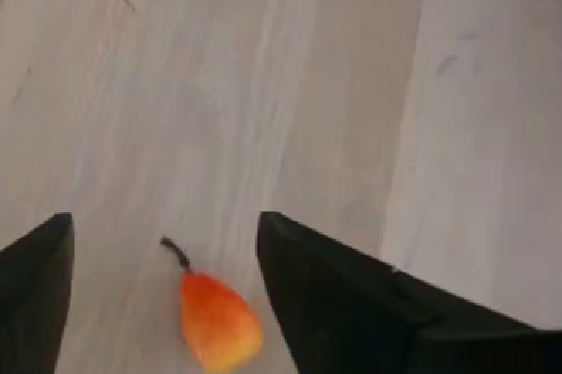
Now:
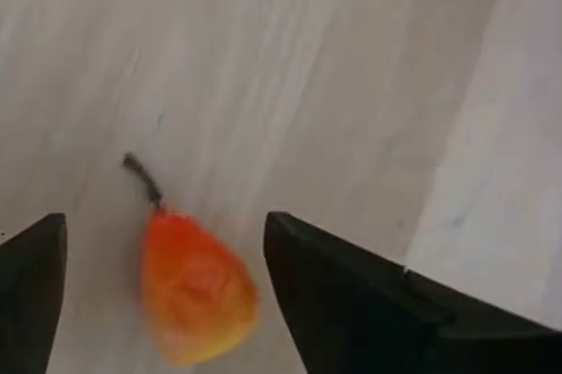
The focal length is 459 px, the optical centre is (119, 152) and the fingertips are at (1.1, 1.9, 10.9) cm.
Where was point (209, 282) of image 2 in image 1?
[224, 314]
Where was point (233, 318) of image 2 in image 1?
[244, 338]
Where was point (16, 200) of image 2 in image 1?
[94, 277]
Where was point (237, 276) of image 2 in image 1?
[243, 310]
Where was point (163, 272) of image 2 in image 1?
[192, 311]
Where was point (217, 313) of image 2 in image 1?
[232, 334]
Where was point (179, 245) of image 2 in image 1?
[203, 293]
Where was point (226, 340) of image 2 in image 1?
[240, 352]
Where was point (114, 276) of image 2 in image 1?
[166, 327]
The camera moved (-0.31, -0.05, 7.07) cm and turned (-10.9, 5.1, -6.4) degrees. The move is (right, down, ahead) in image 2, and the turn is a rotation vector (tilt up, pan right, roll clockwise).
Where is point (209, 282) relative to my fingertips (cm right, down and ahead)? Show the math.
Match in image 1: (224, 314)
Lens distortion: small
With the camera's turn undone = (224, 314) rotated by (10.9, -5.1, 6.4) degrees = (165, 227)
Parallax in y = 227 - 282 = -55 px
Pixels from centre = 227 - 152 = 75 px
Depth = (focal length · move down - pixels from centre · move ahead) / parallax = (459 · (-0.05) - 75 · 7.07) / (-55) = (-22.95 - 530.25) / (-55) = -553.2 / (-55) = 10.1 cm
Right of the camera = (x - centre x) · depth / focal length = (209 - 119) · 10.1 / 459 = 2.0 cm
Down from the camera = (y - centre y) · depth / focal length = (282 - 152) · 10.1 / 459 = 2.9 cm
Offset = (right, down, depth) - fingertips = (2.0, 2.9, 10.1) - (1.1, 1.9, 10.9) = (0.9, 1.0, -0.8) cm
If I closed now, would that point be between the fingertips? yes
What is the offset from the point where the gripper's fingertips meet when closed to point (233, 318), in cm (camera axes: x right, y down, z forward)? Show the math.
Match in image 1: (244, 338)
Lens distortion: small
With the camera's turn undone = (244, 338) rotated by (10.9, -5.1, 6.4) degrees = (180, 250)
Parallax in y = 250 - 318 = -68 px
Pixels from centre = 250 - 152 = 98 px
Depth = (focal length · move down - pixels from centre · move ahead) / parallax = (459 · (-0.05) - 98 · 7.07) / (-68) = (-22.95 - 692.86) / (-68) = -715.81 / (-68) = 10.5 cm
Right of the camera = (x - centre x) · depth / focal length = (233 - 119) · 10.5 / 459 = 2.6 cm
Down from the camera = (y - centre y) · depth / focal length = (318 - 152) · 10.5 / 459 = 3.8 cm
Offset = (right, down, depth) - fingertips = (2.6, 3.8, 10.5) - (1.1, 1.9, 10.9) = (1.5, 1.9, -0.4) cm
If I closed now, would that point be between the fingertips? maybe
